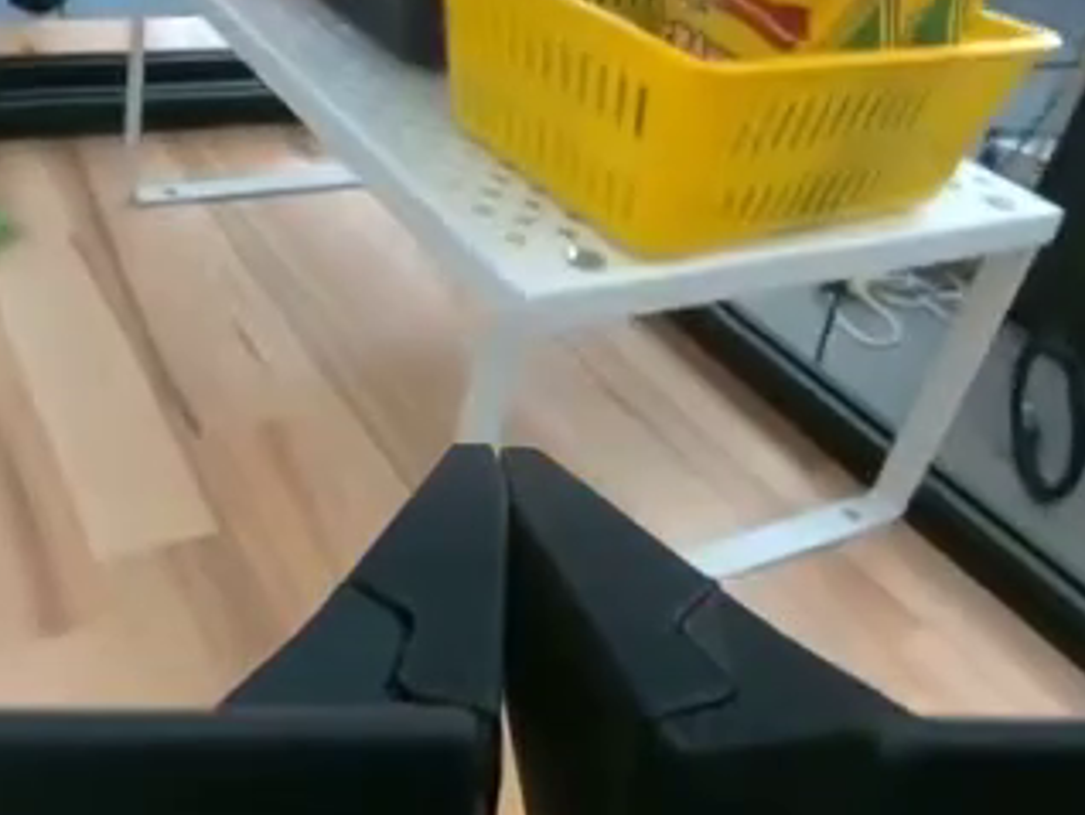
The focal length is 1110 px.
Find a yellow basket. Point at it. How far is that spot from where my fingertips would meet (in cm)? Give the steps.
Where the fingertips would meet: pixel (514, 487), depth ~ 10.9 cm
Yellow basket: pixel (701, 155), depth ~ 26.4 cm
Ahead = object depth - fingertip depth = 26.4 - 10.9 = 15.5 cm
Right of the fingertips ~ 6.0 cm
Down from the fingertips ~ -5.3 cm
Distance = sqrt(ahead**2 + right**2 + down**2) = sqrt(15.5**2 + 6.0**2 + (-5.3)**2) = 17.4 cm
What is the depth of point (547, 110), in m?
0.29
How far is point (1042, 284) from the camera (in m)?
2.31
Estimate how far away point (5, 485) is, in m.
0.37
